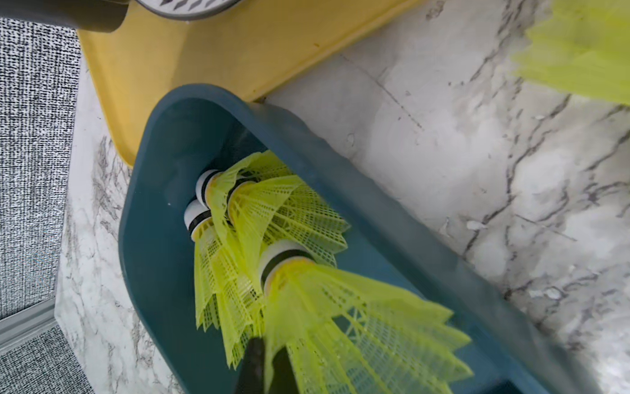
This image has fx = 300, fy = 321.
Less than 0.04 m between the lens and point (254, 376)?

nope

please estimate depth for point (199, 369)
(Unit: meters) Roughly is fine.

0.19 m

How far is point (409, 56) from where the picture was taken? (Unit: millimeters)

145 mm

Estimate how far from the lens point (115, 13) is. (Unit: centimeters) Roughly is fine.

21 cm

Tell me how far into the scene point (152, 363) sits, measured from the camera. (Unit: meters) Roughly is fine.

0.34 m

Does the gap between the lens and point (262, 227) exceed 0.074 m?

yep

